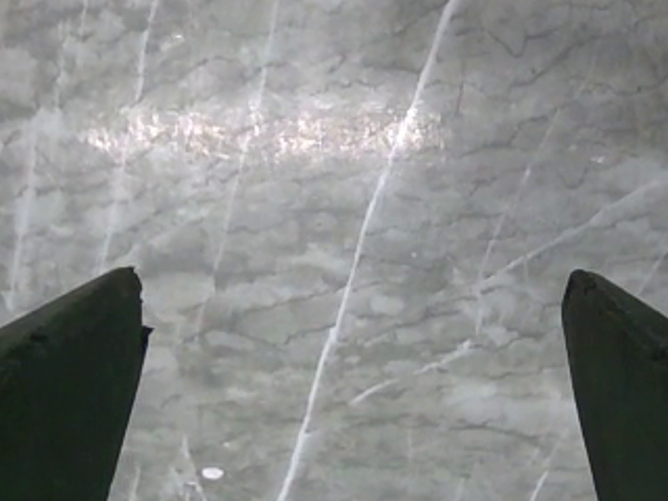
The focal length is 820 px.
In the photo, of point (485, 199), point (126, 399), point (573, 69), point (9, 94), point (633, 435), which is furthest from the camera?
point (9, 94)

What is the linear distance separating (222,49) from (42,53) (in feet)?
0.181

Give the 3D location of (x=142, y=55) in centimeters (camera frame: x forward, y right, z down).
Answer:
(22.6, -5.2, -5.4)

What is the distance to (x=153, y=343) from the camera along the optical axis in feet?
0.895

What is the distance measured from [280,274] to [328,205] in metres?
0.029

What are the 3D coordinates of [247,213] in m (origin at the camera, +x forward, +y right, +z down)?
(0.240, -0.025, -0.011)

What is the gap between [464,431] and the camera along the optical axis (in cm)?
25.5

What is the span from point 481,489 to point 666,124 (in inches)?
5.17

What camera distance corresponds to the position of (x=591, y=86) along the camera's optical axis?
196mm

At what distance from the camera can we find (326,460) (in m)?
0.276

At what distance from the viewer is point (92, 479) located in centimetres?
12.9

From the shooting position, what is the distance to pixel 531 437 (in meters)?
0.249

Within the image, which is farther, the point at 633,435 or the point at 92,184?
the point at 92,184

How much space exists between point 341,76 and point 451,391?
101mm

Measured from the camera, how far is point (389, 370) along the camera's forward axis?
25.2 cm

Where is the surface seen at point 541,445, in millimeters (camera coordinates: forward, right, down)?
(249, 63, 59)

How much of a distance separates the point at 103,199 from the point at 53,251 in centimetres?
2.9

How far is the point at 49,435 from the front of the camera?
0.112 meters

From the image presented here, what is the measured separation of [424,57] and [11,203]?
0.463 ft

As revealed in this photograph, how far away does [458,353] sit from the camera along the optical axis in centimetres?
24.2

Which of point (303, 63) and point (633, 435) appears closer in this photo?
point (633, 435)

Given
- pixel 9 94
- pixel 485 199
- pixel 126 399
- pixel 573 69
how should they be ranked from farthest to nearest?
1. pixel 9 94
2. pixel 485 199
3. pixel 573 69
4. pixel 126 399

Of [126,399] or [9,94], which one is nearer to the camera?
[126,399]
